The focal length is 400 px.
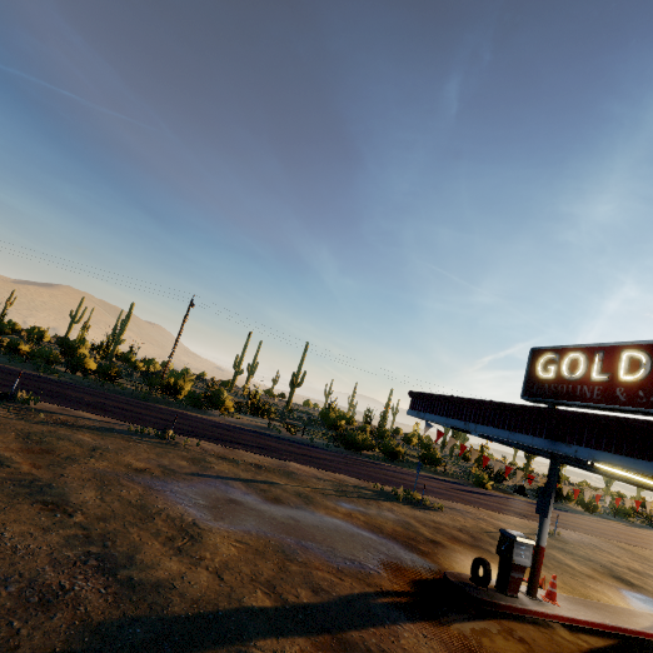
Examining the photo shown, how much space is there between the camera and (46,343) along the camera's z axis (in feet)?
186

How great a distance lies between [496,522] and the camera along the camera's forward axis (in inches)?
789

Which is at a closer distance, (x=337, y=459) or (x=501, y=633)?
(x=501, y=633)

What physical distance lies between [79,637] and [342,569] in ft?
19.5

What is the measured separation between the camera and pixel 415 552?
41.0 ft

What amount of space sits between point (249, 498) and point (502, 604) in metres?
7.63

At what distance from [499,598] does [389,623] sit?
4.24 meters

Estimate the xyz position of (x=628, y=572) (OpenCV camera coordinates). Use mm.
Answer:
(13767, 11251, 17931)

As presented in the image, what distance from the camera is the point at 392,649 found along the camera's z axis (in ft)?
22.4

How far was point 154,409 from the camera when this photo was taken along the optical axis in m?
24.5

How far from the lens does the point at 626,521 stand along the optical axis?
40.0 m

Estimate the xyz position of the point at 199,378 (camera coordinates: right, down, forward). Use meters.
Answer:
(-21.52, 9.07, 68.77)

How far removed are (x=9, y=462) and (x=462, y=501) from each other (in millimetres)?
21604

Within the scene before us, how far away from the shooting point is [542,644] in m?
8.72

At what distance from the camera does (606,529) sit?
1139 inches

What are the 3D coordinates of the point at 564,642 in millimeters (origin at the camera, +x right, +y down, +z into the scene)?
(5544, 7368, 9199)

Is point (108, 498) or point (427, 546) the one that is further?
point (427, 546)

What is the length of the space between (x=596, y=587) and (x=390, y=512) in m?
7.78

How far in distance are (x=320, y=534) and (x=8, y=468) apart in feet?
26.7

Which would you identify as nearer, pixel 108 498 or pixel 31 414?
pixel 108 498

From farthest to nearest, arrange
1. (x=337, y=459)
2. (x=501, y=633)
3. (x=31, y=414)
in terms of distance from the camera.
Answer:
(x=337, y=459) > (x=31, y=414) > (x=501, y=633)

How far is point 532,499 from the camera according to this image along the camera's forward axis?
35.9 m

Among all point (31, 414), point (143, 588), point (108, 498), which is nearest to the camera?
point (143, 588)
